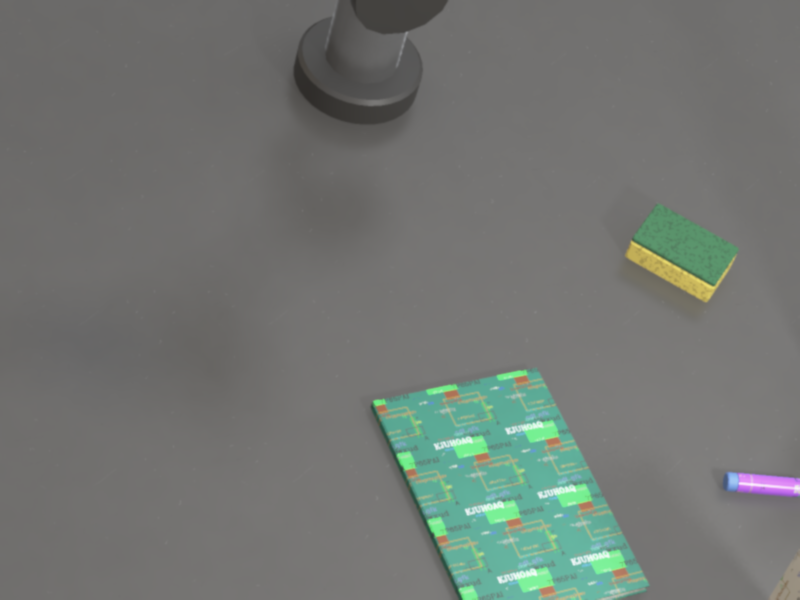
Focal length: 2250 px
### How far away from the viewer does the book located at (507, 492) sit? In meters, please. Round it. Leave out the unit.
2.0

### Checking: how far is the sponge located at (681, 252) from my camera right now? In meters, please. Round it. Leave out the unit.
2.2

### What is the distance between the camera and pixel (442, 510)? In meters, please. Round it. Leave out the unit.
1.9

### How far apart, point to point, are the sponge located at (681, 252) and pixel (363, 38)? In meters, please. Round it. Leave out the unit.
0.4

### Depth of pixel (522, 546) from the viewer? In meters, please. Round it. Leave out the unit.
1.9

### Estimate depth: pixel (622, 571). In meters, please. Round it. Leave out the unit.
1.9

